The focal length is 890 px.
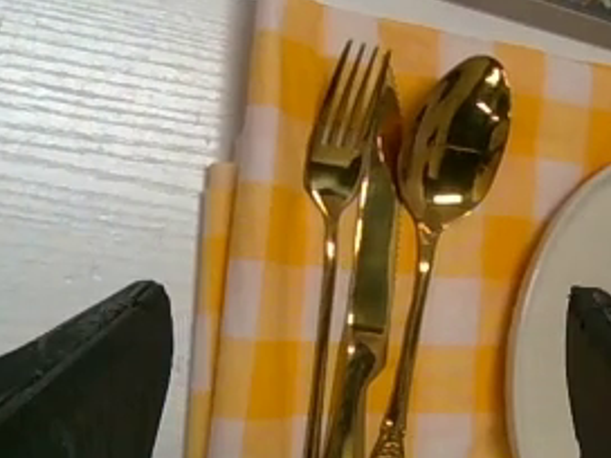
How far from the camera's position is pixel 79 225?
29.1 cm

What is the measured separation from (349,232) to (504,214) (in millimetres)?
70

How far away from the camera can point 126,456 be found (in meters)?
0.132

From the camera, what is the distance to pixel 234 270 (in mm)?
299

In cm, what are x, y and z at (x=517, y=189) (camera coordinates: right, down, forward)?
(8.7, -1.6, 35.5)

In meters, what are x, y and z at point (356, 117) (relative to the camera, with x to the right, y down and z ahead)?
(0.019, -0.041, 0.322)

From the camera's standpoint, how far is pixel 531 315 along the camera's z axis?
1.151 ft

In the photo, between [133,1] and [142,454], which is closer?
[142,454]

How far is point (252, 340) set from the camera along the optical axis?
298mm

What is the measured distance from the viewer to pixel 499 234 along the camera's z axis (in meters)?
0.351

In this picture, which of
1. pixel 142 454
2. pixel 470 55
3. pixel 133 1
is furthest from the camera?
pixel 470 55

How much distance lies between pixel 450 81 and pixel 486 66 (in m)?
0.015

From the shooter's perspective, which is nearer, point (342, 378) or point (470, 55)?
point (342, 378)

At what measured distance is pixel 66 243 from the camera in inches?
11.38

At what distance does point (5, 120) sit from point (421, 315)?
16.1cm

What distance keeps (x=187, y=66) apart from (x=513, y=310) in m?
0.159

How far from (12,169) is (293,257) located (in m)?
0.095

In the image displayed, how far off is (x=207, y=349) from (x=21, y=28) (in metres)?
0.119

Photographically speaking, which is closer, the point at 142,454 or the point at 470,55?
the point at 142,454

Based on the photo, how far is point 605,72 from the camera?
0.375 metres

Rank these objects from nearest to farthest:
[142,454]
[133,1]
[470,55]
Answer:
[142,454] < [133,1] < [470,55]

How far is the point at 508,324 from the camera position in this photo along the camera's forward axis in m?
0.351

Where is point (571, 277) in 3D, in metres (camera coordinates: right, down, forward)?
(0.112, 0.020, 0.361)
